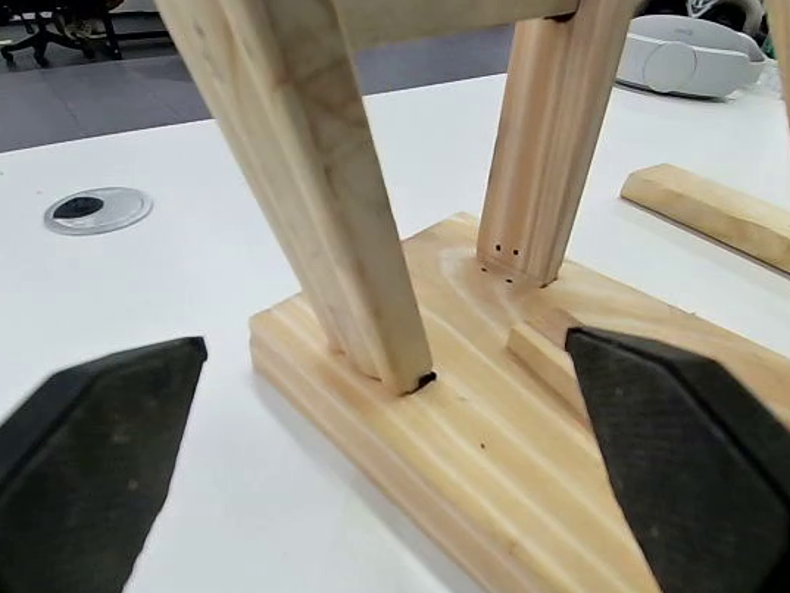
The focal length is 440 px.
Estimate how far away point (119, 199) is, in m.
0.30
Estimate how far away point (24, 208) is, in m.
0.28
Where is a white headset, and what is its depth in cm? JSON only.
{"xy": [702, 55], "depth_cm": 51.0}
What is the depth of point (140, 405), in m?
0.07
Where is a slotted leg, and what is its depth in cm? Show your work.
Pixel: (562, 65)
Endpoints: (505, 95), (601, 120)
Apparent span = sqrt((601 - 505)^2 + (120 - 95)^2) = 99 px
Real span: about 3.7 cm
Depth = focal length * real span / apparent span = 440 * 3.7 / 99 = 16.4 cm
